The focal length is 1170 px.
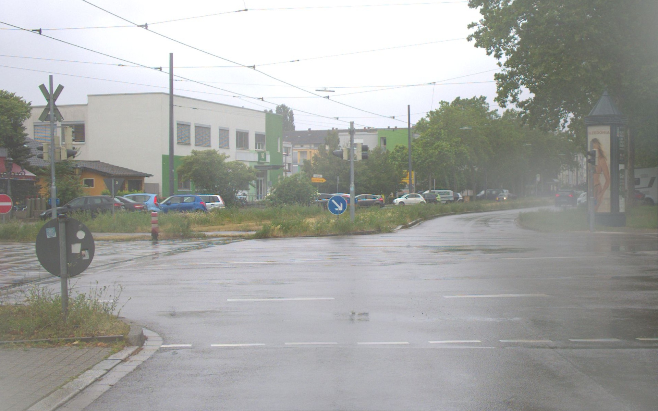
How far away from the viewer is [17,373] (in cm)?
936

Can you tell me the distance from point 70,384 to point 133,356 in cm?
167

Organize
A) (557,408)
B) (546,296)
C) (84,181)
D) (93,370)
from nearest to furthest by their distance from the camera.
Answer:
(557,408) < (93,370) < (546,296) < (84,181)

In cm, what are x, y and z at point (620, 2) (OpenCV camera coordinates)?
(1322, -892, 5293)

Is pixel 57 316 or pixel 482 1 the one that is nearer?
pixel 57 316

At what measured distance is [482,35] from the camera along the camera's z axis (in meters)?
54.8

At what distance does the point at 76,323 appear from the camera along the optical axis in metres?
11.1

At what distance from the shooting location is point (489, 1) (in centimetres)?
5418

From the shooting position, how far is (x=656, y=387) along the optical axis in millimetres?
8986

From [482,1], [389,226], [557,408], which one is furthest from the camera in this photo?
[482,1]

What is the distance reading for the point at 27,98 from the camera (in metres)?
70.6

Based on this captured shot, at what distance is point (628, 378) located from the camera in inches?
370

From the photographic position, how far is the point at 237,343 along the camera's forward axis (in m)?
11.3

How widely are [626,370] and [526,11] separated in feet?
138

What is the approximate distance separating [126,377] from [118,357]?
86 centimetres

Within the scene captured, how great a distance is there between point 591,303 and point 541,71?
38.1 metres

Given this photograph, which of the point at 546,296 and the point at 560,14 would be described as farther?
the point at 560,14

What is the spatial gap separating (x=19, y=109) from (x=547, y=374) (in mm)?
62622

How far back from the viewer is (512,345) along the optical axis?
1125 cm

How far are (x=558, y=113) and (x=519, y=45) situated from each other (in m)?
10.8

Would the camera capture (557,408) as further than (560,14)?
No

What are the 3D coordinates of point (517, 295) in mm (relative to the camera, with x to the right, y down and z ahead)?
(2678, 1312, 16477)

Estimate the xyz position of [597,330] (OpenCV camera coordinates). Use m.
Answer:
(2.89, 1.37, 12.54)
